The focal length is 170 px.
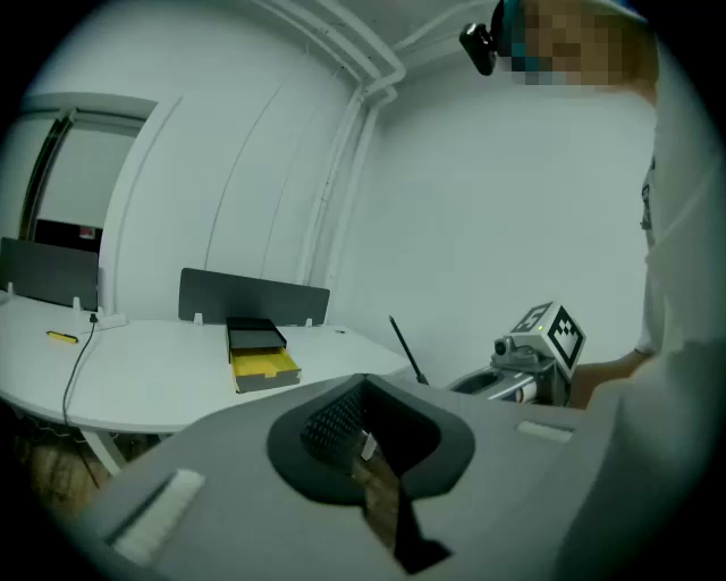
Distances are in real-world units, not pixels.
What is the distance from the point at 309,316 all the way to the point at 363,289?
404mm

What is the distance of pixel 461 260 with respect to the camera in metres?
0.802

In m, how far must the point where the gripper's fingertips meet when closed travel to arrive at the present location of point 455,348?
0.831

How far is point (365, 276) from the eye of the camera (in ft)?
3.853

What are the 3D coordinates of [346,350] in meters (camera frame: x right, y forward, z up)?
(-0.085, 0.835, -0.304)

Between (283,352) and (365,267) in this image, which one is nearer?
(283,352)

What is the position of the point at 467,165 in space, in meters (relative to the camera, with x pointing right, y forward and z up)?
(0.626, 0.797, 0.750)

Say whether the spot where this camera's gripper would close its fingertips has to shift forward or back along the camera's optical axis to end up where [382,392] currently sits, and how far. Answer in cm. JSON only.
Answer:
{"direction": "back", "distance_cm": 3.1}

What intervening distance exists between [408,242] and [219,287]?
1034 millimetres

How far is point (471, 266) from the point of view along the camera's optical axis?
30.19 inches

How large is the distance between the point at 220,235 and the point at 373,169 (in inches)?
48.99

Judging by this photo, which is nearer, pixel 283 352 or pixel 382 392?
pixel 382 392

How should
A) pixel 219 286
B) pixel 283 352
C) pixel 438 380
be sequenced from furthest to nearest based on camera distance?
1. pixel 438 380
2. pixel 219 286
3. pixel 283 352

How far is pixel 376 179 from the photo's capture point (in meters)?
1.235

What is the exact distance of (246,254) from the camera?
2.654 feet

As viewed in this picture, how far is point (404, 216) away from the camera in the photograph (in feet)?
3.400

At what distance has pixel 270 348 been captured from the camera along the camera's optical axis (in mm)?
613

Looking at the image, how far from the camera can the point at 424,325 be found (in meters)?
0.886

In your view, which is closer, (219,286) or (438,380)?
(219,286)

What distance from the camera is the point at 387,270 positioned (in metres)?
1.072

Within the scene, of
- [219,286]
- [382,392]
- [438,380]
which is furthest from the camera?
[438,380]

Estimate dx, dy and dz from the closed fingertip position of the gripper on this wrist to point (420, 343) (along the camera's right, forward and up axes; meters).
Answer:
(0.301, 0.775, -0.238)

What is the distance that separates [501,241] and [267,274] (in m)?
1.251

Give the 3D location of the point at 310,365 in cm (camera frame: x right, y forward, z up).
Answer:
(-20.1, 60.1, -28.8)

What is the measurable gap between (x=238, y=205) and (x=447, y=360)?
4.396ft

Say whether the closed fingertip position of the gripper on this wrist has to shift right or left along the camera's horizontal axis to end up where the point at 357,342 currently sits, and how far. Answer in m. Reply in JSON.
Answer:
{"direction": "left", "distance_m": 0.041}

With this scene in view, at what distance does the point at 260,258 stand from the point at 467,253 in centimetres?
110.9
